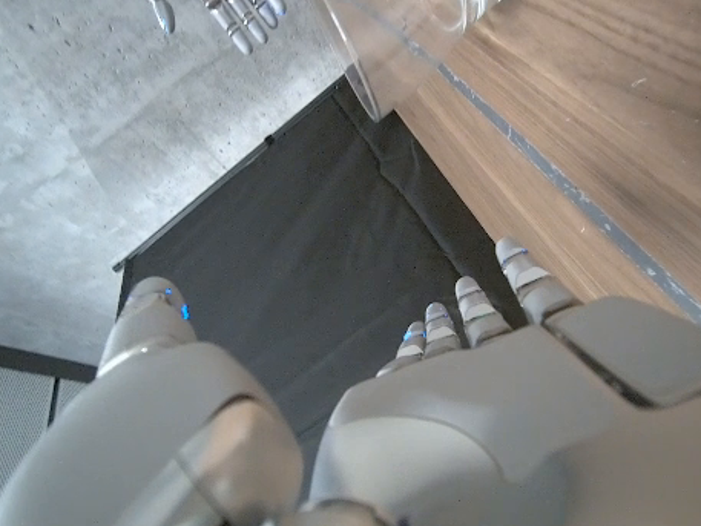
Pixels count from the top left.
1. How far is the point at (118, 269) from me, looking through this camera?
about 125.3 centimetres
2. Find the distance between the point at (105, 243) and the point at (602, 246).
about 137.2 centimetres
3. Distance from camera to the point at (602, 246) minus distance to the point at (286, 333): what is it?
about -41.2 centimetres
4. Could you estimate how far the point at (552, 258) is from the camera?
about 34.0 centimetres
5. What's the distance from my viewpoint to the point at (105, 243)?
about 120.1 centimetres
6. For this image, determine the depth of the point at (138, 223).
about 118.5 centimetres
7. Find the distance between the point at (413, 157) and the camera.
about 70.6 centimetres
